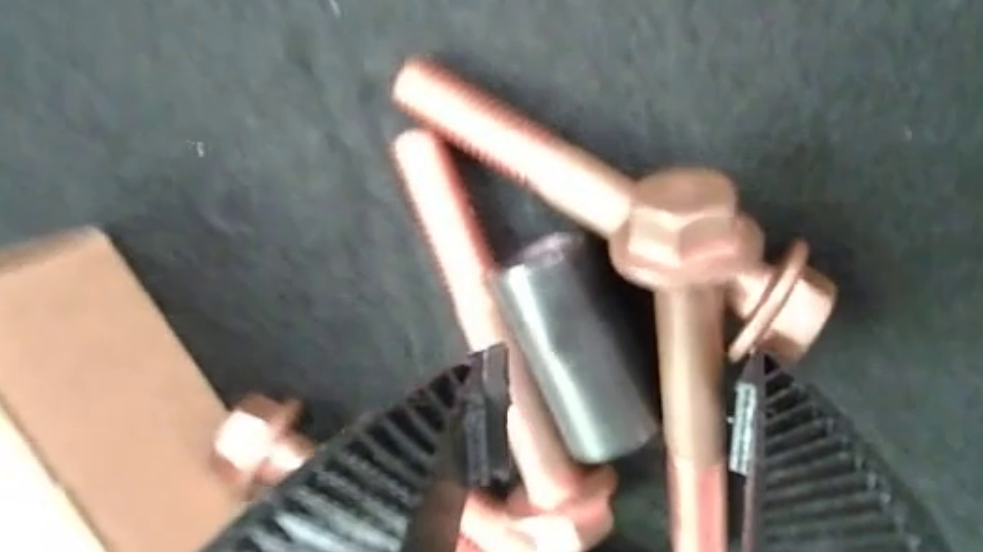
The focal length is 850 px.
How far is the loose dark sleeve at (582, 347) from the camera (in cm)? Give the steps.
Physical size ≈ 1.9 cm
Opposite edges: (531, 371), (629, 325)
Size in pixels = √((629 - 531)² + (371 - 325)²) = 108 px
Distance = focal length × physical size / size in pixels = 850 × 1.9 / 108 = 15.0 cm
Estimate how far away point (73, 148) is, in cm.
18.3
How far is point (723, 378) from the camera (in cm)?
14.6
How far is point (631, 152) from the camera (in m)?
0.147
